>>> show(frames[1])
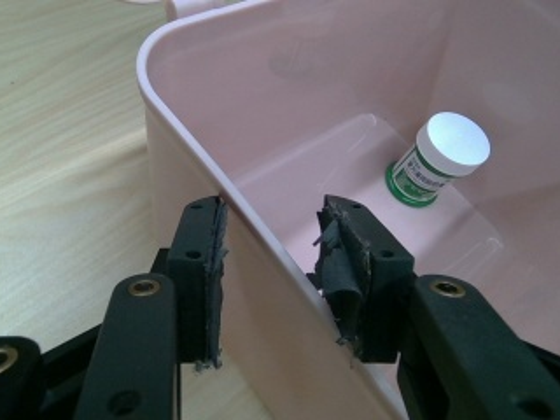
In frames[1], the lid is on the right.
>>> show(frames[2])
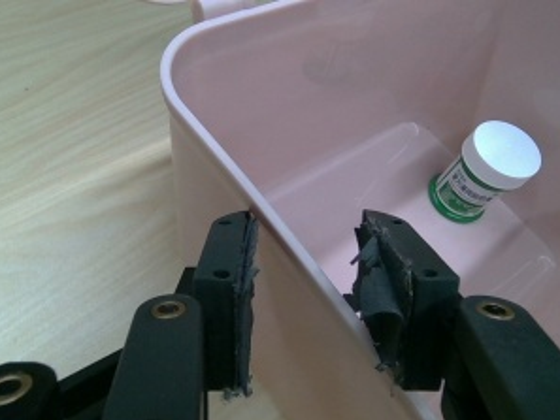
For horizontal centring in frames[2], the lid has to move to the left.
